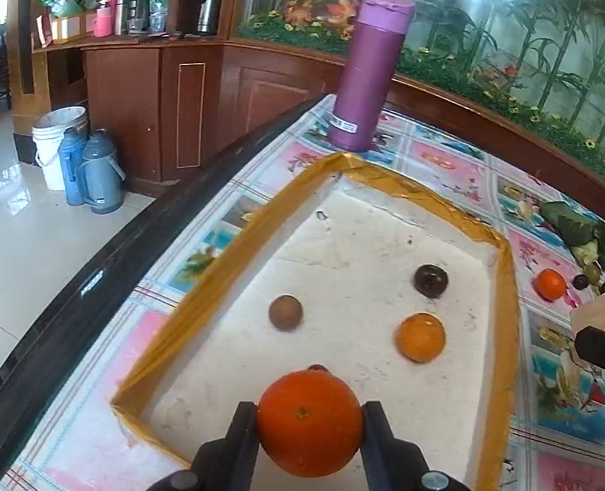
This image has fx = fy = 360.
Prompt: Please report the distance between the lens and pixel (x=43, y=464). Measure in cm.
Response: About 12.4 centimeters

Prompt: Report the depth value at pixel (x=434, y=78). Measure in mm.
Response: About 1152 millimeters

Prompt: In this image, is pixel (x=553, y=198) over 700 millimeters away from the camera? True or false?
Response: False

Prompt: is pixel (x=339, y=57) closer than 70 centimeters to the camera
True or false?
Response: False

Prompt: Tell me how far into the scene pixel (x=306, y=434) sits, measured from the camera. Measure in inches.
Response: About 3.6 inches

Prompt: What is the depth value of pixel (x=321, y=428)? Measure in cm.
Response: About 9.2 centimeters

